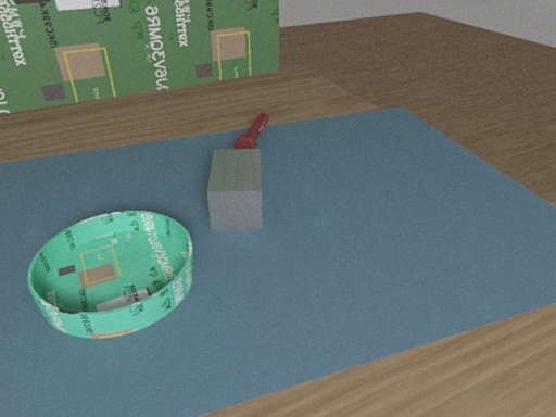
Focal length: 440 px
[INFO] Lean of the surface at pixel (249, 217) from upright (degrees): 0
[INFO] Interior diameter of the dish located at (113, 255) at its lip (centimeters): 11.8
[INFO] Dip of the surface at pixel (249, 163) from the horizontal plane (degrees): 0
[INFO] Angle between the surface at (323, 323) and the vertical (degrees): 90
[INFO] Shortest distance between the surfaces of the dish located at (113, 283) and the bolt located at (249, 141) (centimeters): 17.1
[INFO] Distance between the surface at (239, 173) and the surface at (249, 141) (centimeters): 11.6
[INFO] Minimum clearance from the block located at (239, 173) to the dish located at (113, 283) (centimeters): 3.3
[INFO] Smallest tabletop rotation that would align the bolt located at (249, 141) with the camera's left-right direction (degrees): 76
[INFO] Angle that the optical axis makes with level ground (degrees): 35
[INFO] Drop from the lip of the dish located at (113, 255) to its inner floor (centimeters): 2.0
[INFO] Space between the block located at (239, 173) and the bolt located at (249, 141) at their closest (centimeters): 6.1
